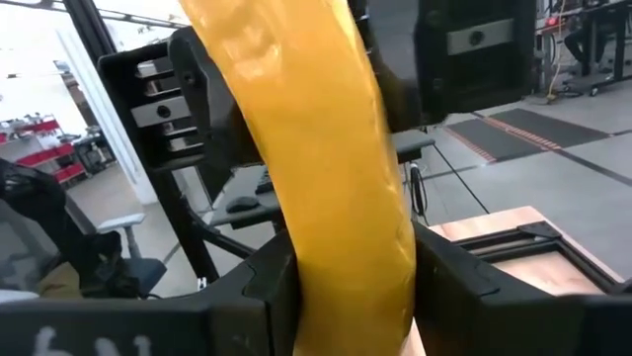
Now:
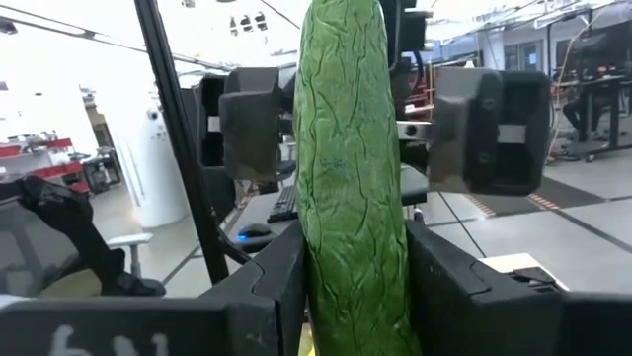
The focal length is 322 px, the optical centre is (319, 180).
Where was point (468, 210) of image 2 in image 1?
[465, 158]
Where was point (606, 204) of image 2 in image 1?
[610, 139]
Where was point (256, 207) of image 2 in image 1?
[242, 179]
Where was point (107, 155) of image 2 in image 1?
[97, 134]
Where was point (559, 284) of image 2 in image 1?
[566, 238]
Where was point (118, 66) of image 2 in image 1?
hidden
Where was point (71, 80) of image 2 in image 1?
[42, 56]
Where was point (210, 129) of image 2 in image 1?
moved
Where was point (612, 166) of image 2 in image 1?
[617, 99]
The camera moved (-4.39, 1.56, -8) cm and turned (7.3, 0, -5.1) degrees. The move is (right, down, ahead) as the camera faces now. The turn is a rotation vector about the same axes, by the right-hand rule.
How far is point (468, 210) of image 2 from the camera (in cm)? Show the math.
Match in image 1: (465, 158)
Lens distortion: small
Corrected for the turn = (465, 158) rotated by (-7.3, 0, 5.1) degrees = (465, 212)
Shift in x = 465 - 468 = -3 px, too small to triangulate
Depth by eye: about 346.3 cm
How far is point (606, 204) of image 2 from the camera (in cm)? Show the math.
Match in image 1: (610, 139)
Lens distortion: small
Corrected for the turn = (610, 139) rotated by (-7.3, 0, 5.1) degrees = (610, 206)
Shift in x = 610 - 606 = 4 px, too small to triangulate
Depth by eye: about 301.5 cm
